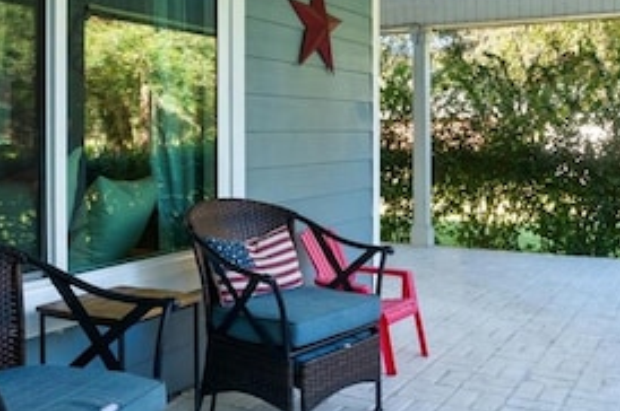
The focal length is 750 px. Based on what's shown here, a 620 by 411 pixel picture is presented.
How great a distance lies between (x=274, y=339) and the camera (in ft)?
9.48

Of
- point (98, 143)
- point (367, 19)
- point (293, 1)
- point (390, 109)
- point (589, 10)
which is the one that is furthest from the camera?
point (390, 109)

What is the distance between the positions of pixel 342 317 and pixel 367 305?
186 mm

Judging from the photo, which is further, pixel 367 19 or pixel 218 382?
pixel 367 19

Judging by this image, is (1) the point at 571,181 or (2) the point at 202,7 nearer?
(2) the point at 202,7

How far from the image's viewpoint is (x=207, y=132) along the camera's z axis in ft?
12.0

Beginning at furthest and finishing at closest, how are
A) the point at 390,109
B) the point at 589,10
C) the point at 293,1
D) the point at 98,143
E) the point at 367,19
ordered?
the point at 390,109, the point at 589,10, the point at 367,19, the point at 293,1, the point at 98,143

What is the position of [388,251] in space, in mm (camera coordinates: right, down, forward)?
(372, 209, 3562)

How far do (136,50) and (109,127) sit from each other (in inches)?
14.8

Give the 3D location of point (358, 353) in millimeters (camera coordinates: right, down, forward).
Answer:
(203, 592, 3137)

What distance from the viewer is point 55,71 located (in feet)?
9.07

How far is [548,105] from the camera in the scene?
8.05 metres

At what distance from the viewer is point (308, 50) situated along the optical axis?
4315 mm

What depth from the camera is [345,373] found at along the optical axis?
10.1 feet

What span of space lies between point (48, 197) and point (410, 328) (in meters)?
2.68

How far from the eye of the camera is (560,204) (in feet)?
26.4

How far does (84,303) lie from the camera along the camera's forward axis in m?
2.75

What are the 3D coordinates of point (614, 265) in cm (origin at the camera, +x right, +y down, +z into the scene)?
(286, 55, 702)

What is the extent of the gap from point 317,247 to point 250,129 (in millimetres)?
772

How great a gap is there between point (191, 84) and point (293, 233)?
0.89 meters

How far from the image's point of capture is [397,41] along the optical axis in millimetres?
10500

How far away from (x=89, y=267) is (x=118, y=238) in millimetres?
209

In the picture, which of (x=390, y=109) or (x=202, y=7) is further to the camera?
(x=390, y=109)
